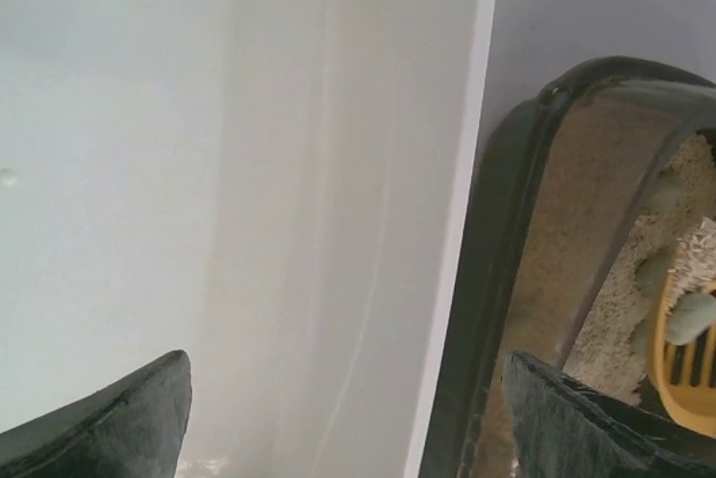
the white tub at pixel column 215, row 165 ahead of fingertips along the gripper's axis: 12.8 centimetres
the litter box at pixel column 649, row 104 left/right of gripper: right
lateral correction for the white tub: left
the litter box at pixel column 649, row 104 offset from the fingertips along pointing direction: 15.1 centimetres
